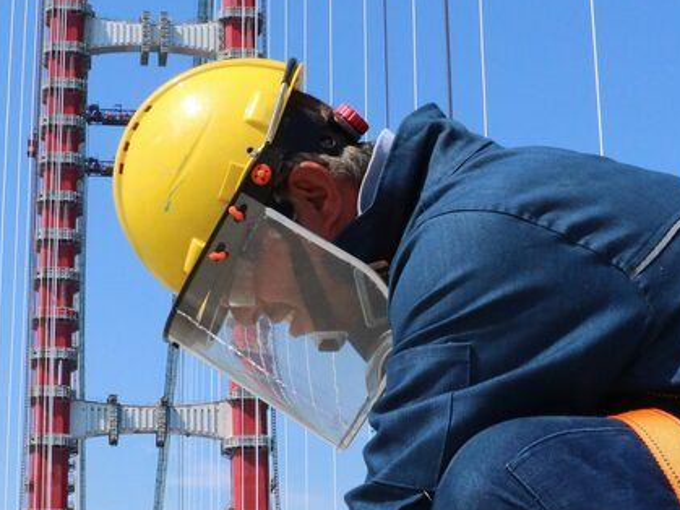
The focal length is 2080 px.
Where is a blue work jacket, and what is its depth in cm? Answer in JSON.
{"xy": [518, 351], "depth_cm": 162.1}
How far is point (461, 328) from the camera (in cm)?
161.7
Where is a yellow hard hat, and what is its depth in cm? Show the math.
Pixel: (197, 156)
Opposite edges: (137, 254), (258, 60)
Size in pixels = sqrt((258 - 137)**2 + (254 - 60)**2) = 229 px
Actual size ~ 23.6 cm
Depth = focal length * actual size / size in pixels = 2080 * 23.6 / 229 = 214.4 cm
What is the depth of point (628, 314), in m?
1.624
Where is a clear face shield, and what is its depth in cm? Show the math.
Pixel: (288, 322)
Opposite edges: (211, 246), (372, 405)
Size in pixels = sqrt((372 - 211)**2 + (405 - 246)**2) = 226 px
Actual size ~ 23.5 cm
Depth = focal length * actual size / size in pixels = 2080 * 23.5 / 226 = 216.3 cm
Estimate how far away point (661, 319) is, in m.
1.648
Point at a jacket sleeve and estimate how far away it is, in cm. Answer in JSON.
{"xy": [430, 405], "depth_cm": 162.9}
